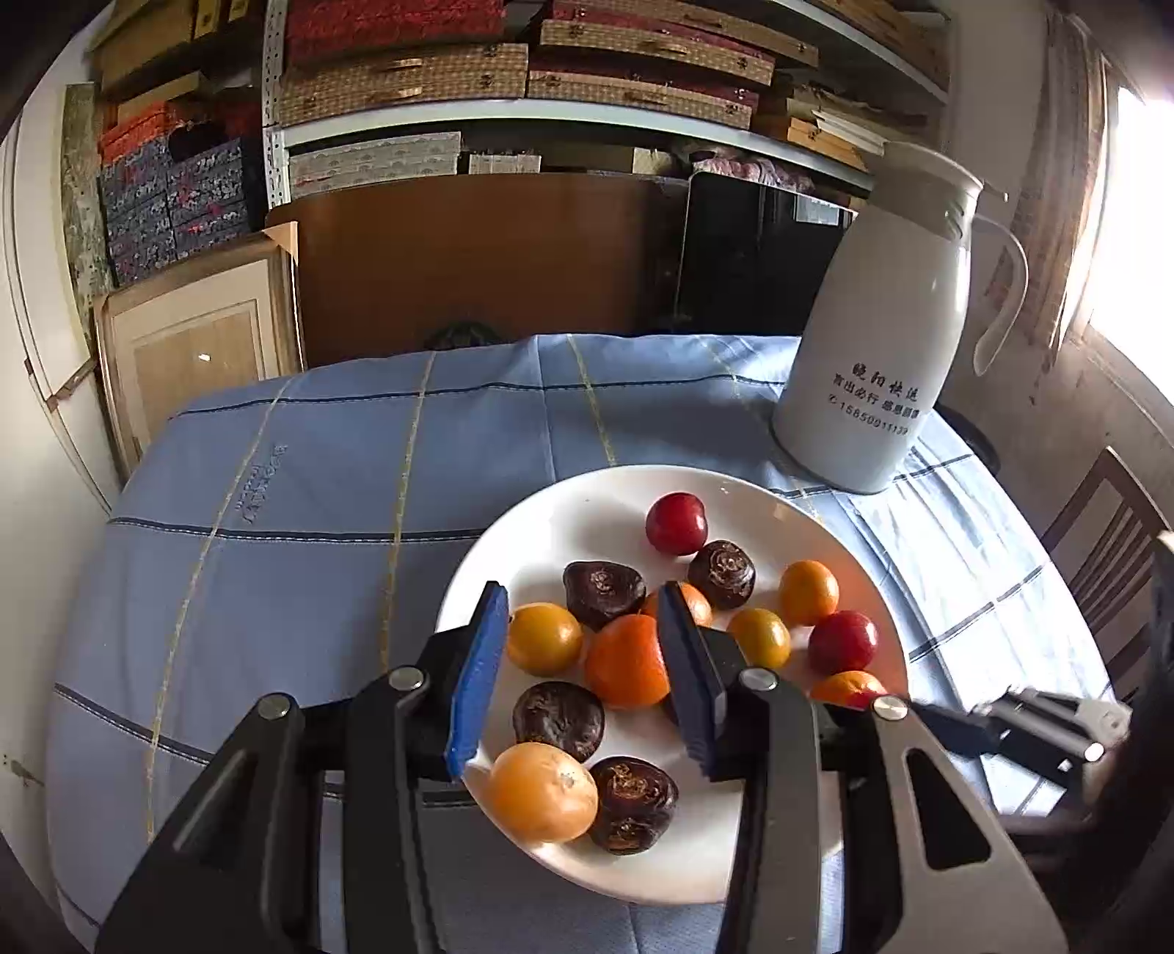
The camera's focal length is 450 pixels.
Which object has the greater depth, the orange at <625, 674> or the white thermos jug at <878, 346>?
My answer is the white thermos jug.
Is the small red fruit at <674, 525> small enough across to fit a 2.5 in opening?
Yes.
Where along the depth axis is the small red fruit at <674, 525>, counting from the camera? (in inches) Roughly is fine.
Looks like 10 in.
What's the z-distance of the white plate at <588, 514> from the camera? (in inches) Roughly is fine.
Roughly 11 in from the viewpoint.
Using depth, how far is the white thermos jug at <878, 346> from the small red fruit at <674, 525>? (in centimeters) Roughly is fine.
roughly 21 cm
